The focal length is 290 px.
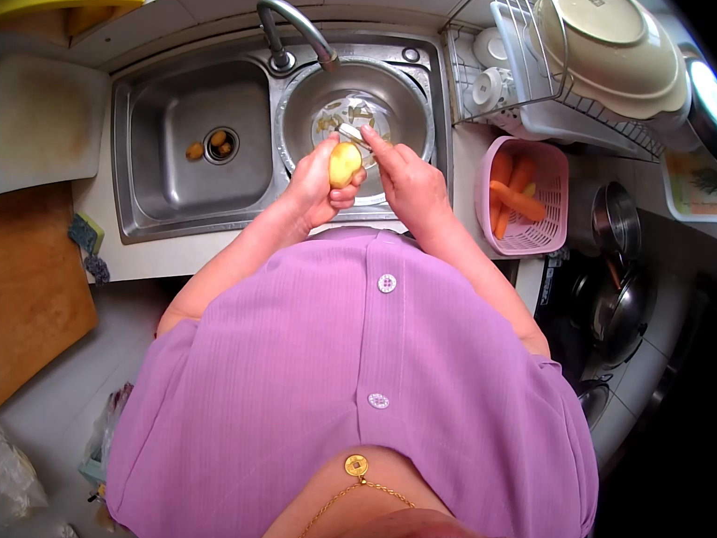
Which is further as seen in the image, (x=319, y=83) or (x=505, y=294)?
(x=319, y=83)

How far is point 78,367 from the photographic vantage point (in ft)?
1.619

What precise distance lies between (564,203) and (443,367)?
56.3cm

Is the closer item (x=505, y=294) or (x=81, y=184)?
(x=505, y=294)

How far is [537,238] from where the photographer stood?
577 mm

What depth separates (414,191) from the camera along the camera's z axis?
306 mm

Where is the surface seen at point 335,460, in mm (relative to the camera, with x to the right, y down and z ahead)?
(-11, 117, 147)

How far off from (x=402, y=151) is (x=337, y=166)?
78mm

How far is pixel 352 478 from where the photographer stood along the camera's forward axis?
139 mm

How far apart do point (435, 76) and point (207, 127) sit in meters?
0.590

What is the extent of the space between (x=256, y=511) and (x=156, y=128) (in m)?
0.820

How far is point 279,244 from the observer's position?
0.326 metres

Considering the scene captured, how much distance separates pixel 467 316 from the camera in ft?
0.656

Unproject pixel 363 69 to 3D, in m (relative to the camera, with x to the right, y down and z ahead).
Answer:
(0.024, -0.425, 0.504)

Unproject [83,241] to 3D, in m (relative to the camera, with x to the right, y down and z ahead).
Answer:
(-0.644, -0.081, 0.441)

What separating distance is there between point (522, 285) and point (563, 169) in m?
0.320

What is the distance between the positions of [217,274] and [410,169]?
25.5cm

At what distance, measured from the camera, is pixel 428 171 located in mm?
311

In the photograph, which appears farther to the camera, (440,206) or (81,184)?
(81,184)

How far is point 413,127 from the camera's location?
583mm

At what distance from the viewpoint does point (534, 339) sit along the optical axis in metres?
0.322
